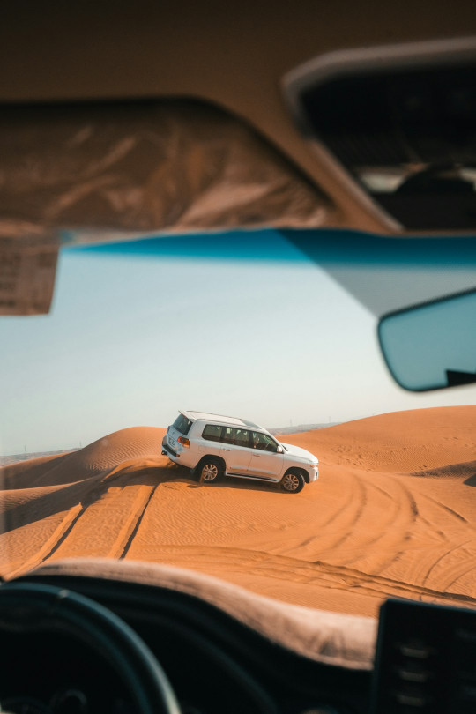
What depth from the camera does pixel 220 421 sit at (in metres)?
17.6

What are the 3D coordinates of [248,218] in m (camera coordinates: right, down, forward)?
(0.04, -0.57, 2.31)

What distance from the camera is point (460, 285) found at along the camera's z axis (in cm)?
265

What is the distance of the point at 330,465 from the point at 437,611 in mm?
28076

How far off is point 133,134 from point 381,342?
52.2 inches

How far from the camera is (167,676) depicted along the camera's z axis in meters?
2.26

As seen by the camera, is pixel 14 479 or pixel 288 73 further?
pixel 14 479

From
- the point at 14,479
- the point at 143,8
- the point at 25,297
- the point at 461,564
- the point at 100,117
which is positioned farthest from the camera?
the point at 14,479

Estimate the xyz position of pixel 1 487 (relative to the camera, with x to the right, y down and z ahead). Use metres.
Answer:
(-10.06, 5.56, 24.06)

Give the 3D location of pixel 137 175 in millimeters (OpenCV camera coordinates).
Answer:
(-343, -616, 1924)

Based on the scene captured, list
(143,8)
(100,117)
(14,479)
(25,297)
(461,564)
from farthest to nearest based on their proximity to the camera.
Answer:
(14,479), (461,564), (25,297), (100,117), (143,8)

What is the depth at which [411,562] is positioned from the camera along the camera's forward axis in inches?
503

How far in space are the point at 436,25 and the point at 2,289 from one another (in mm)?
1773

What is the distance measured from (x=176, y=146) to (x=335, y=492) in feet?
68.3

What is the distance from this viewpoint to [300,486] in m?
19.0

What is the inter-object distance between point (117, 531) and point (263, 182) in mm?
14850

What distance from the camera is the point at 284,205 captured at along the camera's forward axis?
7.13 feet

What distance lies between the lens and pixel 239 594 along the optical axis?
98.1 inches

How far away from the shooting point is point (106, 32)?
1.49 meters

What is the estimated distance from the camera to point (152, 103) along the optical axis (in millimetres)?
1722

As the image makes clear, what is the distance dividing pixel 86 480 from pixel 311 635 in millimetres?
20810

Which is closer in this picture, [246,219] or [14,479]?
[246,219]

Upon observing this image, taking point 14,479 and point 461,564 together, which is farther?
point 14,479
